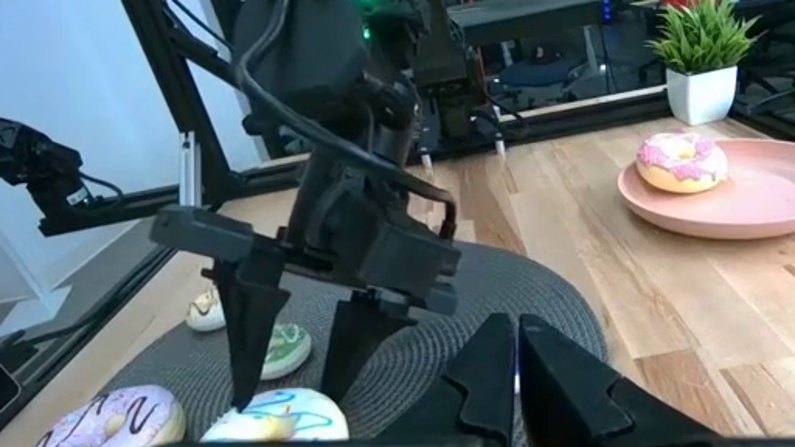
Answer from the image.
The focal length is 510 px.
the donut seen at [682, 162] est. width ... 8.3cm
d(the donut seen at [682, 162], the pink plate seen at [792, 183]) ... 10.3cm
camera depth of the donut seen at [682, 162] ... 47.8cm
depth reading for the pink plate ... 46.9cm
